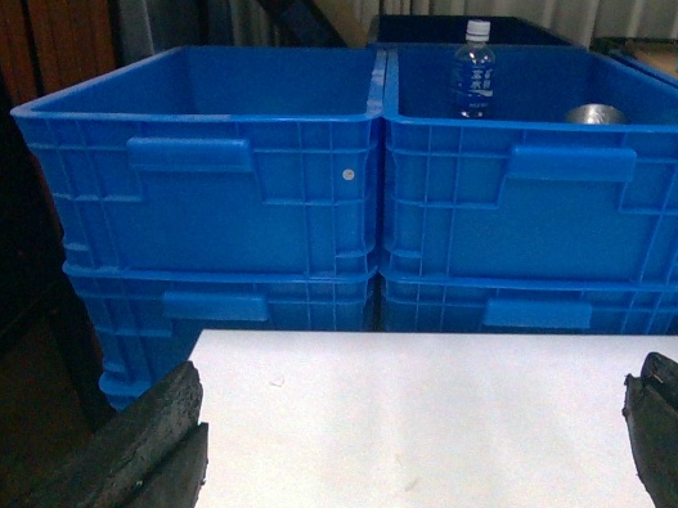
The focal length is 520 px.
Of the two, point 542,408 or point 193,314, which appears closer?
point 542,408

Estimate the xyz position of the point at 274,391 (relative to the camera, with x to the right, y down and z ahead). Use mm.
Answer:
(-55, 118, 449)

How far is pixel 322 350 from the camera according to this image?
1.614 ft

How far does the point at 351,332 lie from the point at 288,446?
0.478ft

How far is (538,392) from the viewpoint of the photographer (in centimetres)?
43.5

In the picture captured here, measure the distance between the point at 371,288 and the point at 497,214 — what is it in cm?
14.4

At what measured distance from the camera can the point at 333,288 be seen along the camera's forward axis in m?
0.504

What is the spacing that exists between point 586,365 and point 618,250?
0.112 meters

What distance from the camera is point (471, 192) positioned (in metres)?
0.452

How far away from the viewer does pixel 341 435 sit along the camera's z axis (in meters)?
0.405

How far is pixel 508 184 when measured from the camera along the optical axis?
1.455 ft

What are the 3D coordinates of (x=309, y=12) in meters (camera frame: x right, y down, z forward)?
(-0.066, -0.556, 1.206)

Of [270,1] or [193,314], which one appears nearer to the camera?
[193,314]

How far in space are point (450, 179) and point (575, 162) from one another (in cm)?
10.3

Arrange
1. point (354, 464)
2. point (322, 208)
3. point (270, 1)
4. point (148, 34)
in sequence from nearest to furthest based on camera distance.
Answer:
point (354, 464)
point (322, 208)
point (148, 34)
point (270, 1)

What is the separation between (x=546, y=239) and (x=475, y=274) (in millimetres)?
73

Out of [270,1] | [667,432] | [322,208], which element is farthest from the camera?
[270,1]

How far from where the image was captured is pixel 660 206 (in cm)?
44.2

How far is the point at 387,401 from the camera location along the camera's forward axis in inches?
17.08

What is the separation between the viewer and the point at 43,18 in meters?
0.787

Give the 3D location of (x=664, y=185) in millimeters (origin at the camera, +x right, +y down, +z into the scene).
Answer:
(282, -59, 431)

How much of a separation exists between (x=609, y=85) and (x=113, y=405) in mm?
761
